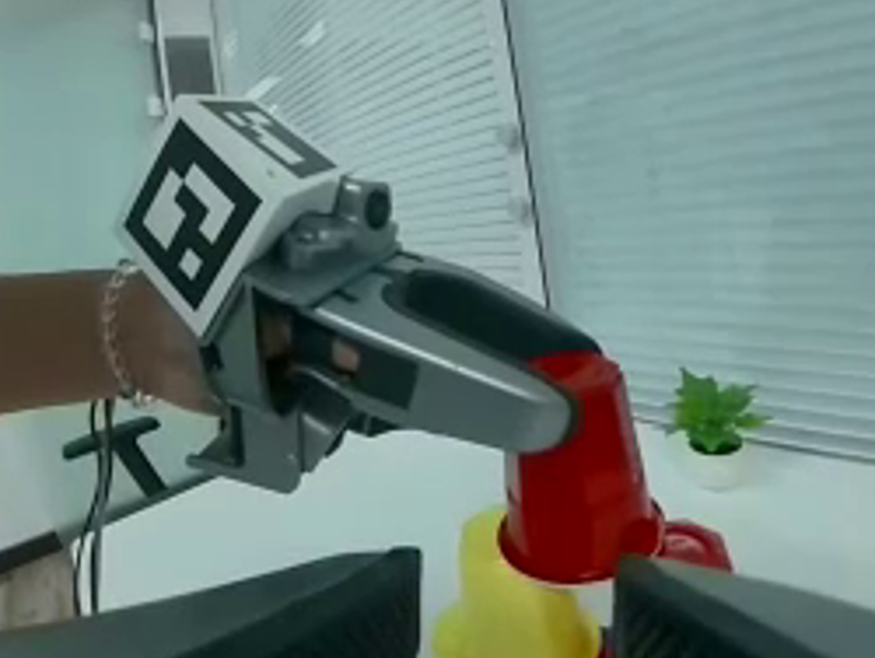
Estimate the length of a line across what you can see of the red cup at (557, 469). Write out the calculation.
Actual size ≈ 4.7 cm
Endpoints: (512, 469), (642, 469)
Size in the image = 642 − 512 = 130 px
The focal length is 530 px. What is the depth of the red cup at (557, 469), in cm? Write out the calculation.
Distance from the camera = focal length × actual size / size in the image = 530 × 4.7 / 130 = 19.2 cm
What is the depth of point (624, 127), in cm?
57.5
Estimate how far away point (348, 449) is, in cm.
67.3
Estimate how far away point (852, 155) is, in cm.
42.3
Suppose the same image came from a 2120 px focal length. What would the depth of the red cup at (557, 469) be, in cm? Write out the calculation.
Distance from the camera = focal length × actual size / size in the image = 2120 × 4.7 / 130 = 76.6 cm
